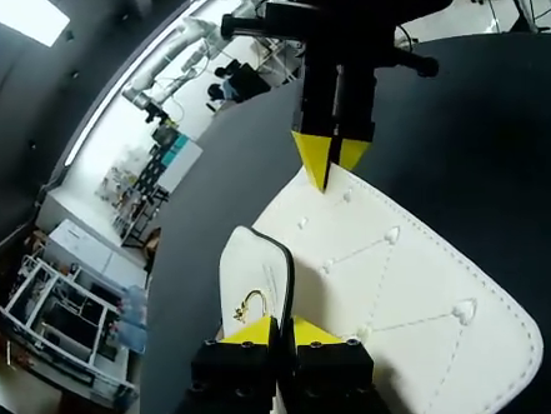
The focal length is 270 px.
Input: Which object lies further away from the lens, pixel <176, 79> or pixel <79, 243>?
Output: pixel <79, 243>
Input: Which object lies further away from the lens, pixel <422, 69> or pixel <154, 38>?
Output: pixel <154, 38>
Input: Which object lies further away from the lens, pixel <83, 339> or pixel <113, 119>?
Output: pixel <113, 119>
